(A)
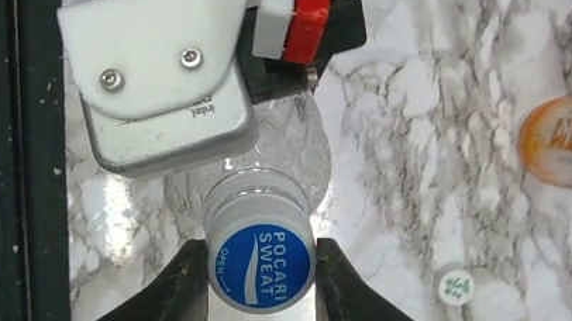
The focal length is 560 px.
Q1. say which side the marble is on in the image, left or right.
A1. right

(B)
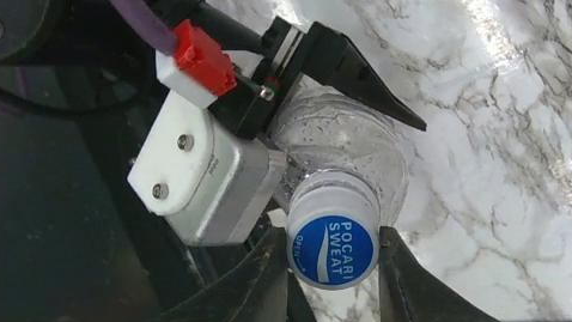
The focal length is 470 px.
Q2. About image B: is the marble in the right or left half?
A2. right

